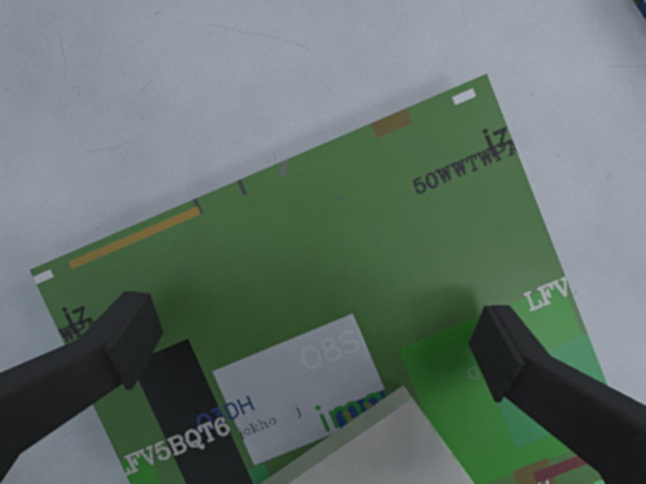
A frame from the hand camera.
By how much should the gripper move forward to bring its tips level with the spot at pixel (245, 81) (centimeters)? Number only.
5.6
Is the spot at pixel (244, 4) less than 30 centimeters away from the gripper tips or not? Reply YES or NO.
YES
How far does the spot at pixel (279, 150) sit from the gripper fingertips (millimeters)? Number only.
60
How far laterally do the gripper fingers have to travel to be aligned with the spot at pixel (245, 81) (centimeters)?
left: 2.6
